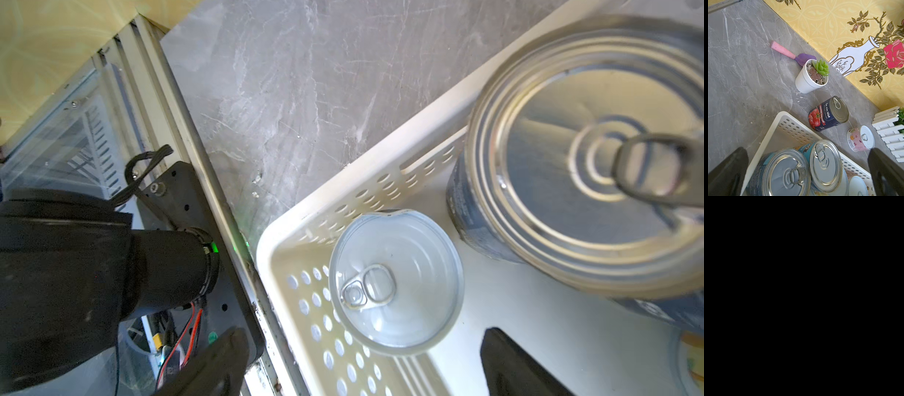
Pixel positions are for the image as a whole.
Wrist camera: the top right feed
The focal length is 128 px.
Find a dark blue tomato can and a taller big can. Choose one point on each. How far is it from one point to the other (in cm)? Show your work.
Dark blue tomato can: at (827, 114), depth ≈ 35.0 cm
Taller big can: at (826, 162), depth ≈ 25.9 cm
Gap across the image ≈ 7.4 cm
Depth gap = 35.0 − 25.9 = 9.1 cm
Distance = √(gap across the image² + depth gap²) = √(7.4² + 9.1²) = 11.7 cm
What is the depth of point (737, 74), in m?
0.349
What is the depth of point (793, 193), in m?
0.203
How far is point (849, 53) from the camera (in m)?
0.611
